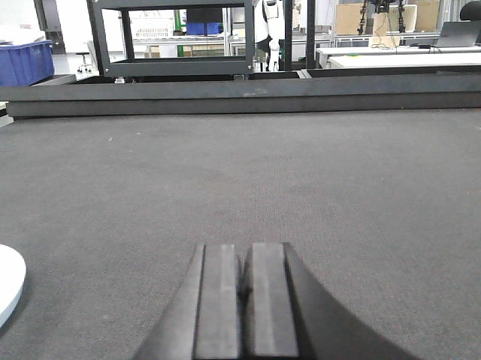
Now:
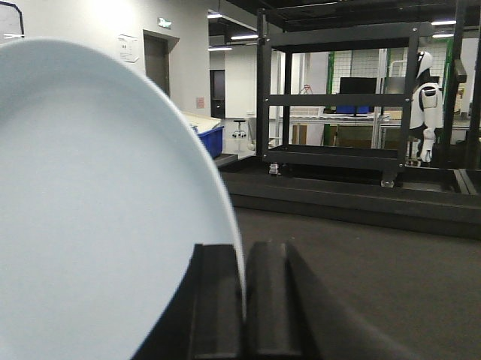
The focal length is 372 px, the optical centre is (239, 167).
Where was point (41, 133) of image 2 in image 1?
out of view
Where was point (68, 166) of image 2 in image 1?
out of view
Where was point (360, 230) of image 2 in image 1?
[212, 120]
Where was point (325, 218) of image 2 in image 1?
[176, 115]
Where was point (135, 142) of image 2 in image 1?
out of view
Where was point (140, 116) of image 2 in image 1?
out of view
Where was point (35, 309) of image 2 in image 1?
out of view
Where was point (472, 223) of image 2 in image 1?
[313, 98]
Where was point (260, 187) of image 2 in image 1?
[96, 89]
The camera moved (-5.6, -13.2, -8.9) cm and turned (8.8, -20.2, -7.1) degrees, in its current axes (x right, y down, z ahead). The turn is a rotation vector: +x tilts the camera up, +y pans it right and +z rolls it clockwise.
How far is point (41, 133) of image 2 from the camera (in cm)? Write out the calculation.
Same point in image 1: out of view, so can't triangulate
Depth ≈ 15.6 cm
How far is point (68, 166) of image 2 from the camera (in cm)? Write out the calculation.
Same point in image 1: out of view, so can't triangulate
Depth ≈ 15.3 cm
